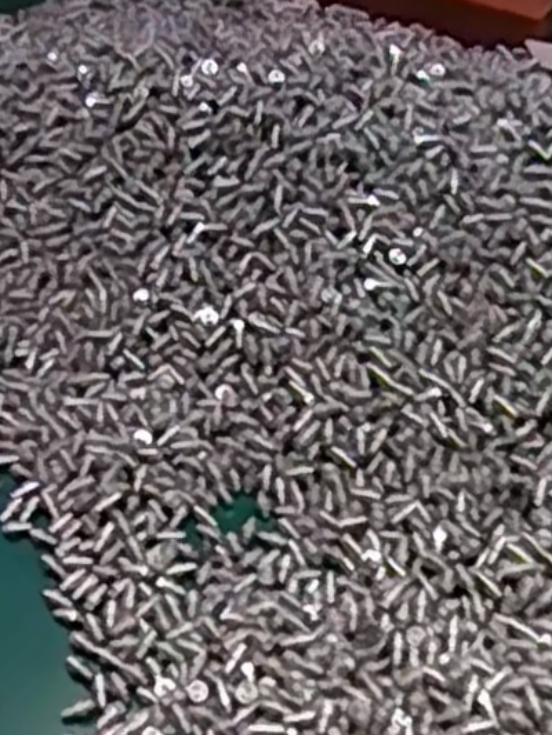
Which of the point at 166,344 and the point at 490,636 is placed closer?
the point at 490,636

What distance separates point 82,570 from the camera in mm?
342

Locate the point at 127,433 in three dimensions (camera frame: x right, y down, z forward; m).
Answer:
(-0.051, 0.023, 0.372)

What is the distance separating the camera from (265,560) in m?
0.344

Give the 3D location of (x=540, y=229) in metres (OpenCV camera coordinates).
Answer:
(0.095, -0.050, 0.397)

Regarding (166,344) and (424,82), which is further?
(424,82)

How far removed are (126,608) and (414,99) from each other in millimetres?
225

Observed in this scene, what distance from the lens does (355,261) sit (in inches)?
15.54

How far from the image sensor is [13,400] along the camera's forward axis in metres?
0.392

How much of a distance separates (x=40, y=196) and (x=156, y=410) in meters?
0.116

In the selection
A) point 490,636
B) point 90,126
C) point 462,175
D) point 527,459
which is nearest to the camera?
point 490,636

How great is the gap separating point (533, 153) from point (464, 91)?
45 mm

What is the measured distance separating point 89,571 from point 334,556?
0.255 ft

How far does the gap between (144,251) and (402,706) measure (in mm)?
200

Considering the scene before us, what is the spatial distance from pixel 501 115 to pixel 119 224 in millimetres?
153

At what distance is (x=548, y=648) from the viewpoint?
0.308m

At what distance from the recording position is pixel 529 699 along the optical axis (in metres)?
0.298

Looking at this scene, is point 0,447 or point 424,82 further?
point 424,82

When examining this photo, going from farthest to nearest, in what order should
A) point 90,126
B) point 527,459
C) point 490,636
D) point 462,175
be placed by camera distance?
point 90,126 → point 462,175 → point 527,459 → point 490,636

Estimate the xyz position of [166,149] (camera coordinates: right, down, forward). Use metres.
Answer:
(-0.043, -0.086, 0.430)

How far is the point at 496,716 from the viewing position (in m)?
0.291

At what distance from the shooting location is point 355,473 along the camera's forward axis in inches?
14.13

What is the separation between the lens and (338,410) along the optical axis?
1.208 feet
